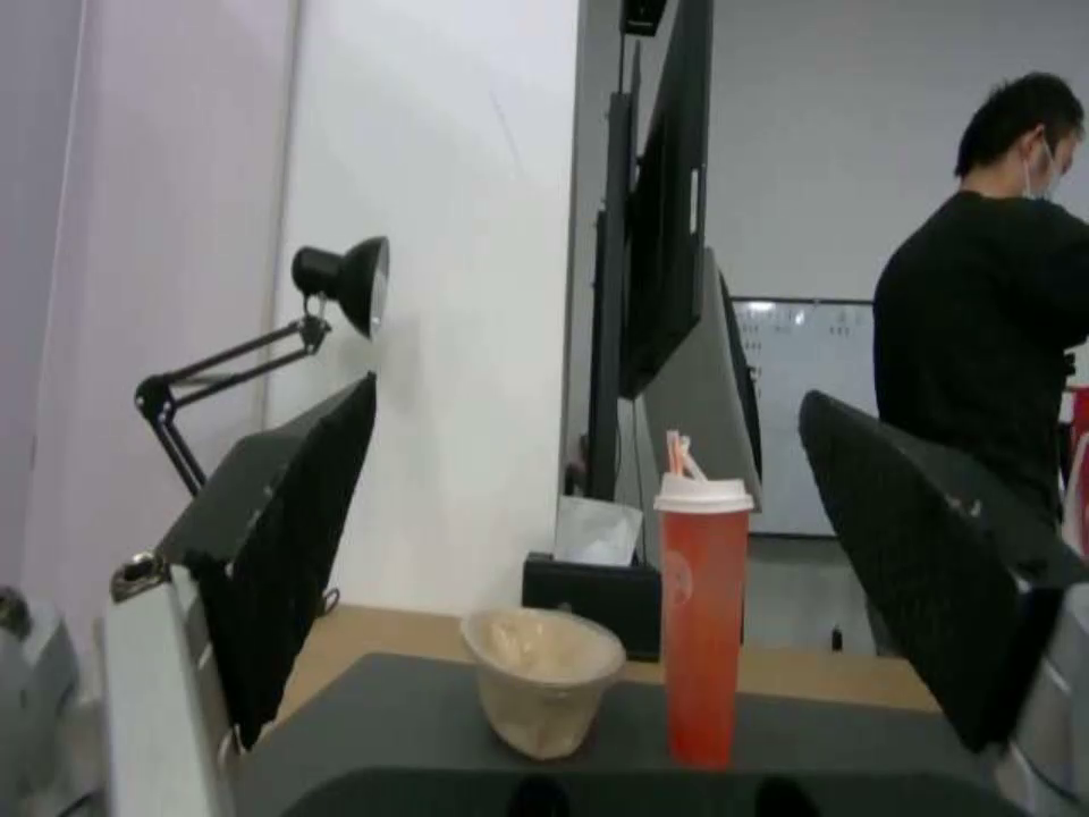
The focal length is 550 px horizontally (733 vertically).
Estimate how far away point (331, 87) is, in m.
1.02
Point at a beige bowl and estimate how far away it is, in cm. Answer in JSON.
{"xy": [534, 705], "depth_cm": 45.4}
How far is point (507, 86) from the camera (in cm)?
100.5
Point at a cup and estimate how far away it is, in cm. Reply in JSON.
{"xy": [705, 512], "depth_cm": 48.1}
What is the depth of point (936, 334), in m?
1.26
